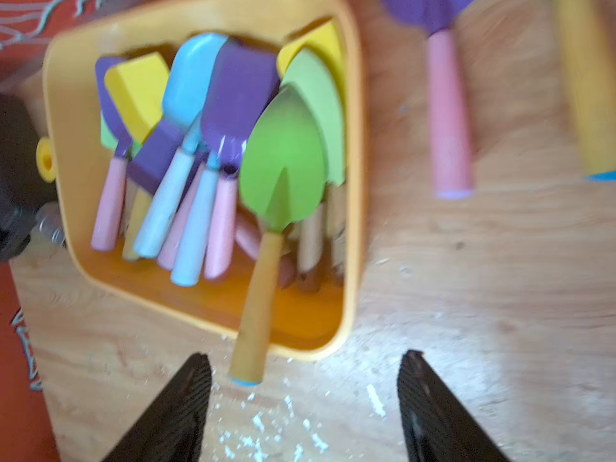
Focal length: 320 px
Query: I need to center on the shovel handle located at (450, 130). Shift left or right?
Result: right
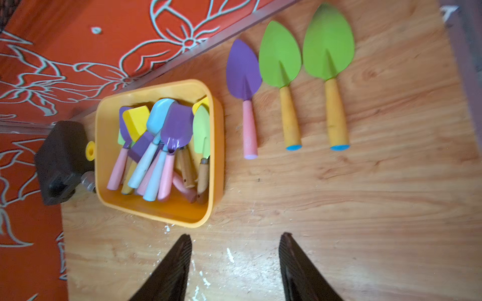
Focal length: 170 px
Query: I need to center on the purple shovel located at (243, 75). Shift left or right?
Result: right
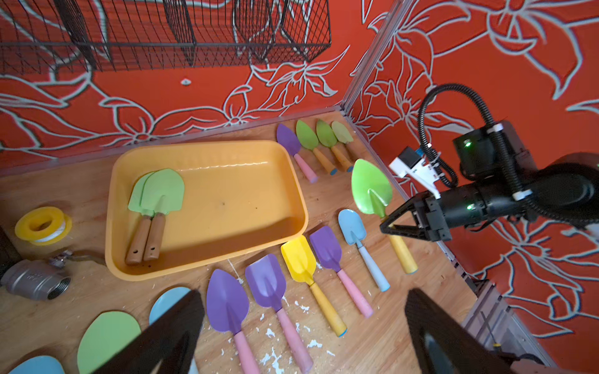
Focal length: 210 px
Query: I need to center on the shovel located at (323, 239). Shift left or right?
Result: right
